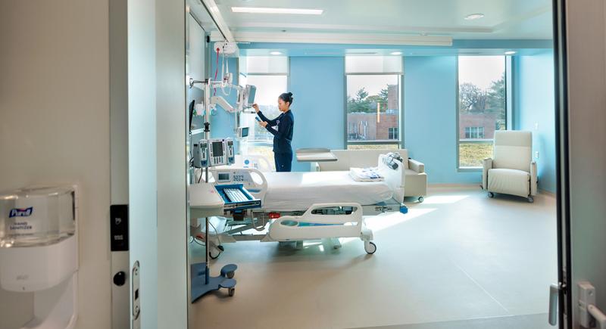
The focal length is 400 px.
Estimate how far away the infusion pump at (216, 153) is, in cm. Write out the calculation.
Opposite edges: (192, 154), (234, 151)
Physical span ≈ 33.7 cm
Span in the image = √((234 - 192)² + (154 - 151)²) = 42 px
Depth = focal length × physical span / span in the image = 400 × 33.7 / 42 = 321.0 cm
